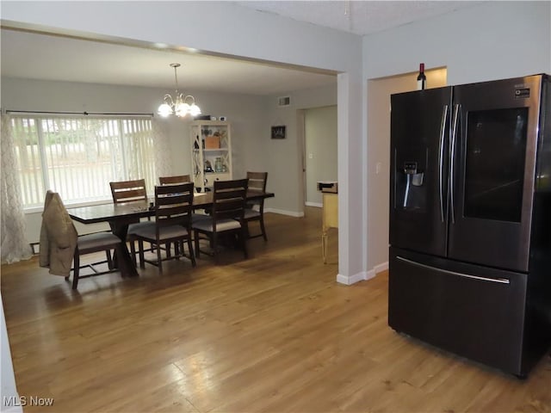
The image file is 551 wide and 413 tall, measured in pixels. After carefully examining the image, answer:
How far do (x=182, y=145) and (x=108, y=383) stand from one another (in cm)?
480

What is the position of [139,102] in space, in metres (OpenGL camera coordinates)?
(-2.08, 1.58, -6.02)

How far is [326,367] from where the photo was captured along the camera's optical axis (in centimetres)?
243

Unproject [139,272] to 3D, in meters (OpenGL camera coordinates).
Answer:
(-1.52, -0.74, -4.41)

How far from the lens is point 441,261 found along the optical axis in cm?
243

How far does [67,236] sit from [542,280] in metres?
3.81

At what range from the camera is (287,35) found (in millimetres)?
3008

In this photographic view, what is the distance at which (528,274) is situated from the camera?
2113mm

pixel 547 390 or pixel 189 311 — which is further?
pixel 189 311

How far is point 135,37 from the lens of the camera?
2262 millimetres

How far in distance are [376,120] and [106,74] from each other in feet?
11.0

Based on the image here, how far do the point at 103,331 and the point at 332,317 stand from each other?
1756 mm

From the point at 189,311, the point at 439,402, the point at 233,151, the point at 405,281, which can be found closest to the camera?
the point at 439,402

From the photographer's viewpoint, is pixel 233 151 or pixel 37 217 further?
pixel 233 151

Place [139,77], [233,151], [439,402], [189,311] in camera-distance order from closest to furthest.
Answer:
[439,402], [189,311], [139,77], [233,151]

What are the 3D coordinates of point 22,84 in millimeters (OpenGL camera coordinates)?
(-3219, 1552, -5027)

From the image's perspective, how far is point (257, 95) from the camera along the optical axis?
7566 millimetres

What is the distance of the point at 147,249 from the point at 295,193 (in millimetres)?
3133

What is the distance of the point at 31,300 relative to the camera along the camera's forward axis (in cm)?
365

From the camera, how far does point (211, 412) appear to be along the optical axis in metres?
2.04

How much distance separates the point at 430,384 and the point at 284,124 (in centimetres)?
579

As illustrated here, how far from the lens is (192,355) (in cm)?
261
